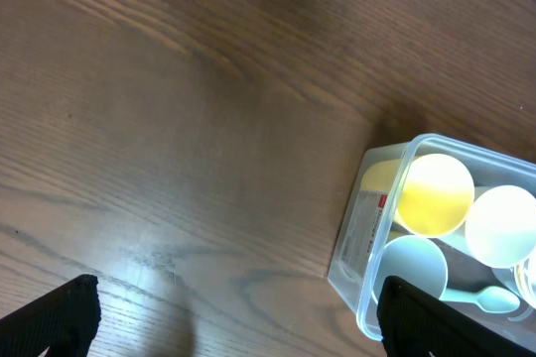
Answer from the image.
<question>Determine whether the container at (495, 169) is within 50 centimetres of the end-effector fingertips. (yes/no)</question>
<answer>yes</answer>
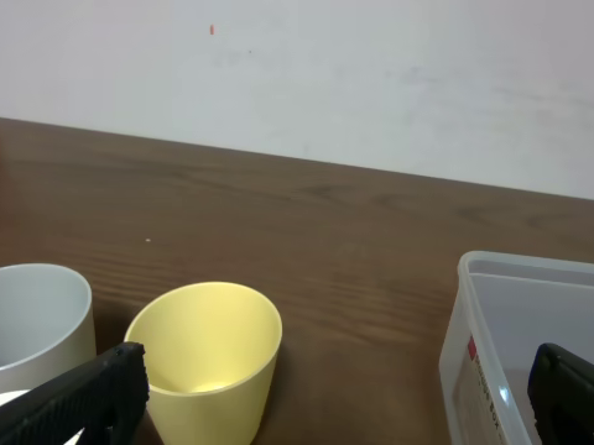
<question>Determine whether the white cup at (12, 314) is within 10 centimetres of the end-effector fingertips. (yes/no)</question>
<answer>no</answer>
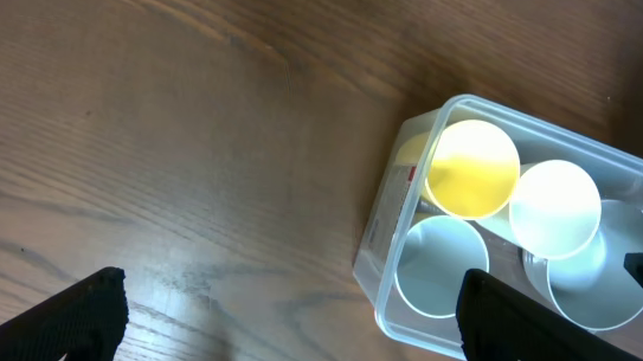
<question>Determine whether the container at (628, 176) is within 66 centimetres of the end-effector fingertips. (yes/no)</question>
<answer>yes</answer>
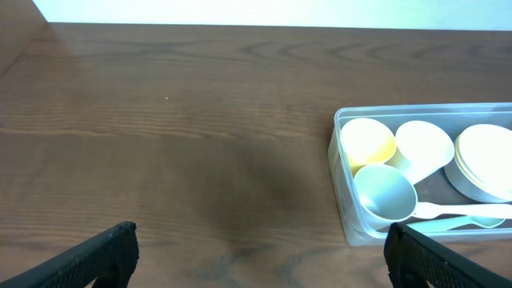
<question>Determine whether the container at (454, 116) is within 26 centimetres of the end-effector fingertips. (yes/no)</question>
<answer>no</answer>
